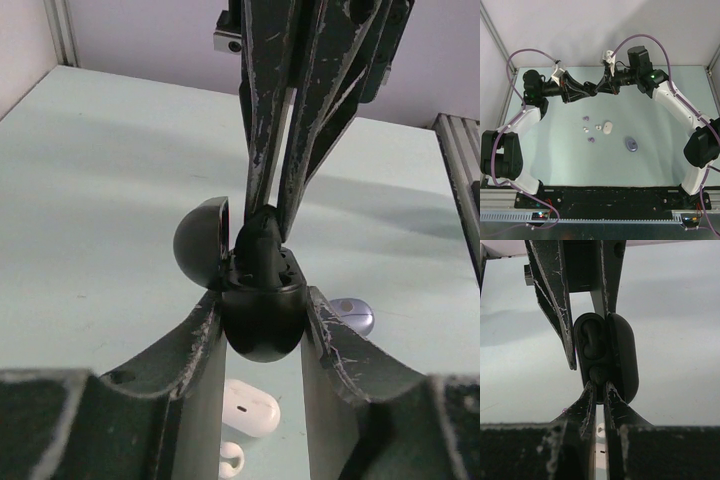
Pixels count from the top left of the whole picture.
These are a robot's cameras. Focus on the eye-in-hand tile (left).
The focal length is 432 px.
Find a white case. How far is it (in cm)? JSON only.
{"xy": [249, 408], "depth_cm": 38.1}
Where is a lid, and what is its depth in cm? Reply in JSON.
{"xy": [202, 243], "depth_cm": 11.8}
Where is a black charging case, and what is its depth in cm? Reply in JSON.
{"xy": [264, 322], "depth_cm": 11.3}
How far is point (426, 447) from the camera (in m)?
0.036
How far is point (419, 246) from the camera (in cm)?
58.8
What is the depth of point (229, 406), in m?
0.380
